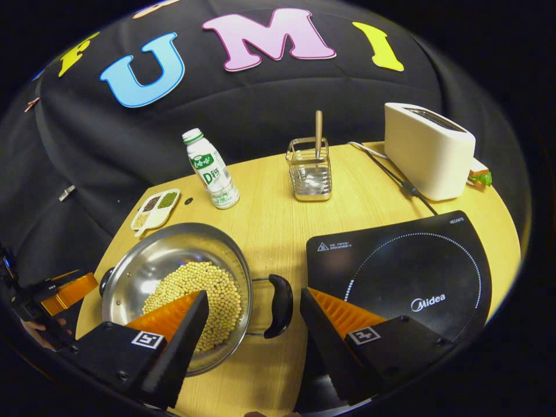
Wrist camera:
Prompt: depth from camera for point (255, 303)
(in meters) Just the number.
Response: 0.23

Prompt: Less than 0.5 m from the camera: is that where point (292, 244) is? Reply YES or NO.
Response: YES.

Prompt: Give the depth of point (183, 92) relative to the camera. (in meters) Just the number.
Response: 0.43

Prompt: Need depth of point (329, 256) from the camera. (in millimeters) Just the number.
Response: 210

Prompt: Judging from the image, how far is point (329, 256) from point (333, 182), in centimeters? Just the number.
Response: 23

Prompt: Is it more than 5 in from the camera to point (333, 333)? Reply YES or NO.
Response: NO.

